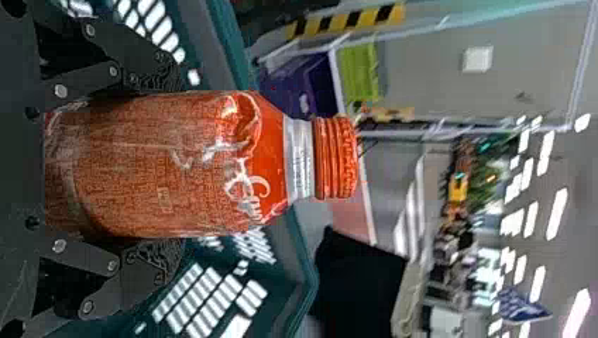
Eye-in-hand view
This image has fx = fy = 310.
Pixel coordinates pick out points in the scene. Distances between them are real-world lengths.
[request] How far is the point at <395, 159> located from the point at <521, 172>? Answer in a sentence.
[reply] The vector from the point at <395, 159> to the point at <521, 172> has a length of 3.12 metres.
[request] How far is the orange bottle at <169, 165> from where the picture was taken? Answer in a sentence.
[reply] The orange bottle at <169, 165> appears at a camera distance of 0.13 metres.
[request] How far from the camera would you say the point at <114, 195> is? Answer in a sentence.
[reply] The camera depth at the point at <114, 195> is 0.13 metres.
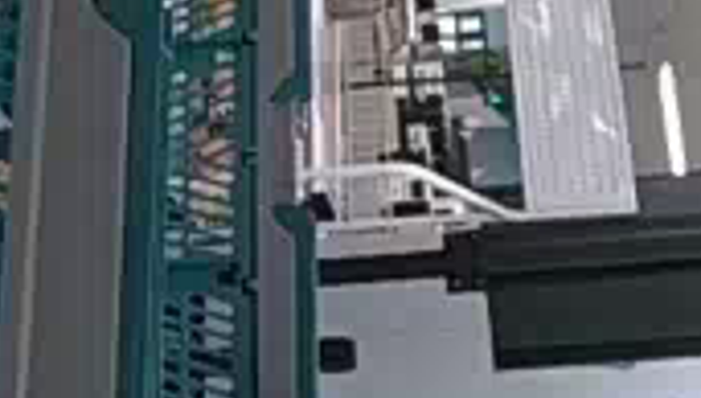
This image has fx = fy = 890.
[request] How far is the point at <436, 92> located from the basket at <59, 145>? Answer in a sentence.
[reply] The vector from the point at <436, 92> to the basket at <59, 145> has a length of 8.99 metres.
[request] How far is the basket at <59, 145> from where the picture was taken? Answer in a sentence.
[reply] The basket at <59, 145> appears at a camera distance of 0.33 metres.
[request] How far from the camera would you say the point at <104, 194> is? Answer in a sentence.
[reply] The camera depth at the point at <104, 194> is 0.33 metres.
